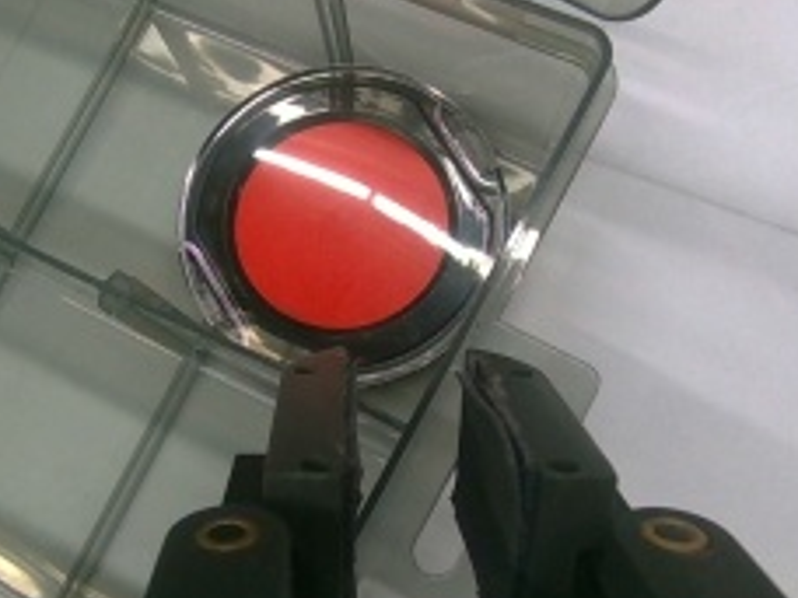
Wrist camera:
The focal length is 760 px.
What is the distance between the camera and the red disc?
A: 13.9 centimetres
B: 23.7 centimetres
A
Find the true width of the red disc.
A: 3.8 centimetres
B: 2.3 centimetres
A
